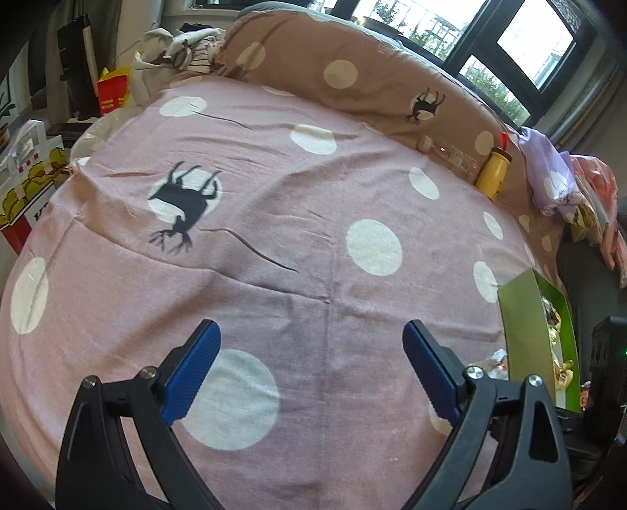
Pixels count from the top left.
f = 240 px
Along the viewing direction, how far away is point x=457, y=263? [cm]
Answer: Approx. 28.6 cm.
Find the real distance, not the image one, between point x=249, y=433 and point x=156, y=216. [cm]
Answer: Approx. 18.3 cm.
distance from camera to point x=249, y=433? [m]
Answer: Approx. 0.121 m.
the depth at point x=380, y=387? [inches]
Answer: Approx. 6.6 in.
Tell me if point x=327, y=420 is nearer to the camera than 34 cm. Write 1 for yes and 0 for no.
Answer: 1
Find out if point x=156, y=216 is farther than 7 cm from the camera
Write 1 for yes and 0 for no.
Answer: 1
